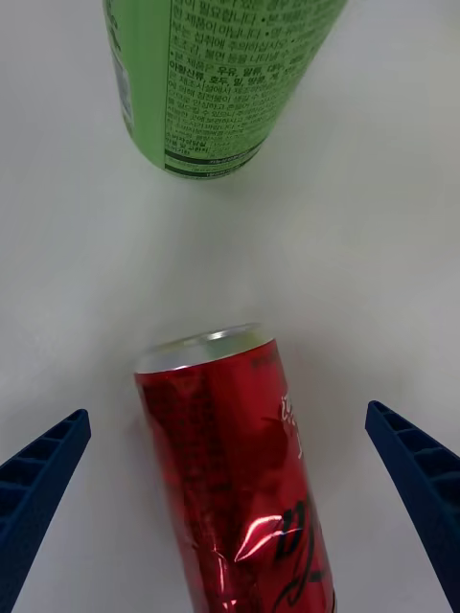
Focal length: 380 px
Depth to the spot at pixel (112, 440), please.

Approximately 6.2 in

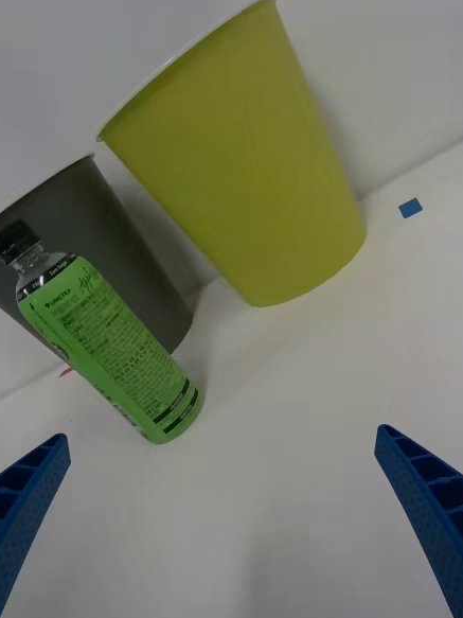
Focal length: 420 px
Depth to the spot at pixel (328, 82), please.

Approximately 18.7 in

